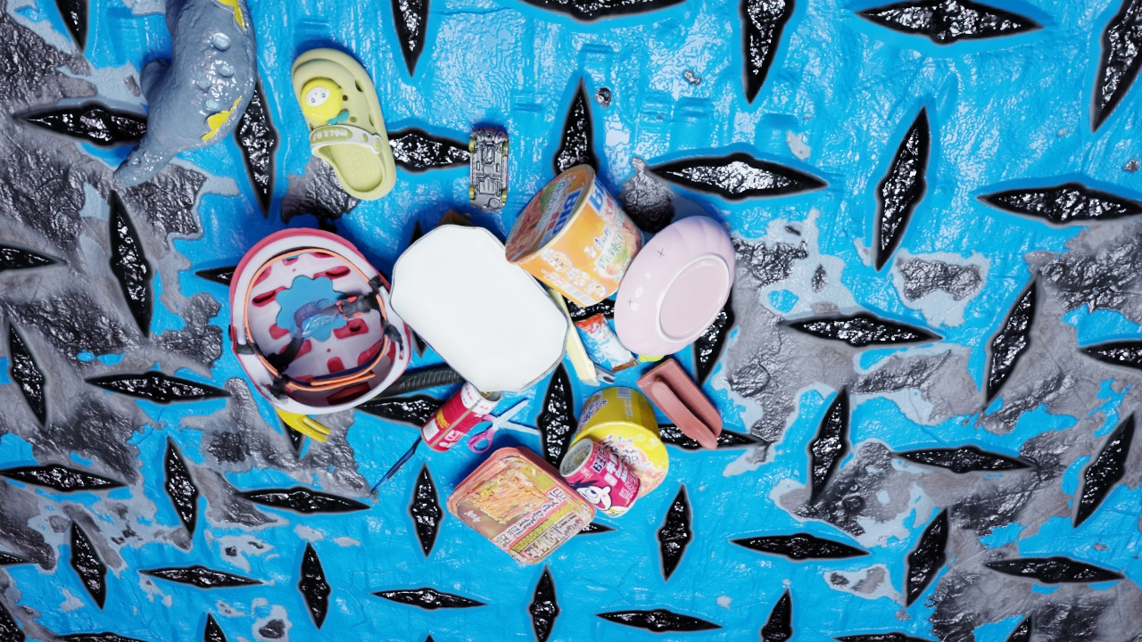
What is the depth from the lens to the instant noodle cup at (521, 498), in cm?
123.8
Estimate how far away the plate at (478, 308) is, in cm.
106.3
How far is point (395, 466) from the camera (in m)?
1.251
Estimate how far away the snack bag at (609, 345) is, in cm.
112.3
